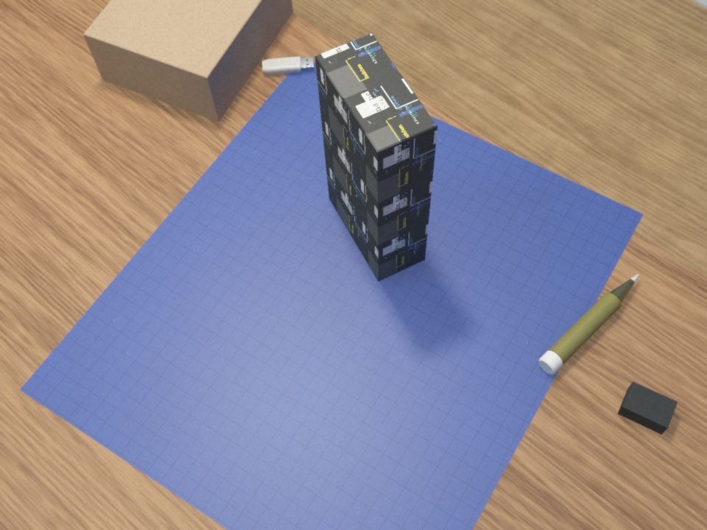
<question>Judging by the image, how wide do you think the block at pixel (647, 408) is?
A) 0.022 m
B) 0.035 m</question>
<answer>B) 0.035 m</answer>
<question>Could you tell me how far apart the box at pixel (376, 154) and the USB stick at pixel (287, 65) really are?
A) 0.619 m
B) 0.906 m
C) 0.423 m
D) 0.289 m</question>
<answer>D) 0.289 m</answer>
